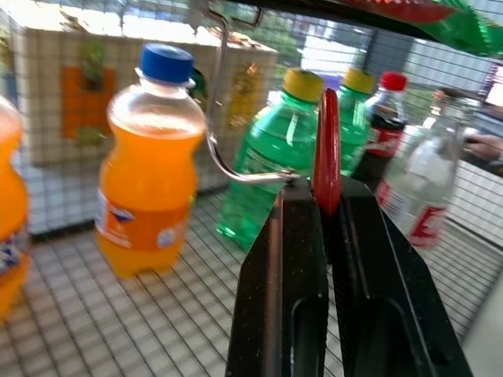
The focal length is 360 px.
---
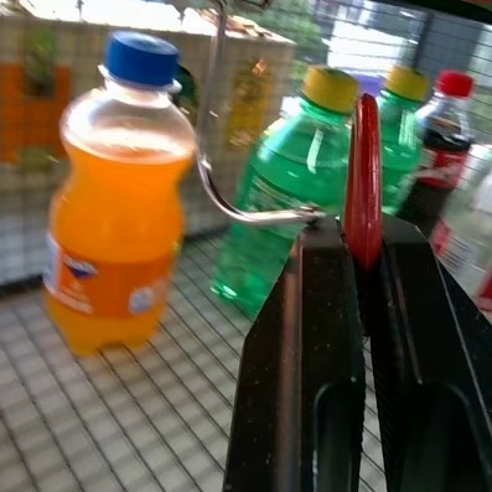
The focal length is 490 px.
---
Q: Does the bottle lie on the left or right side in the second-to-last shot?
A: left
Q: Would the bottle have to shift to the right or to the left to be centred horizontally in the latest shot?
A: right
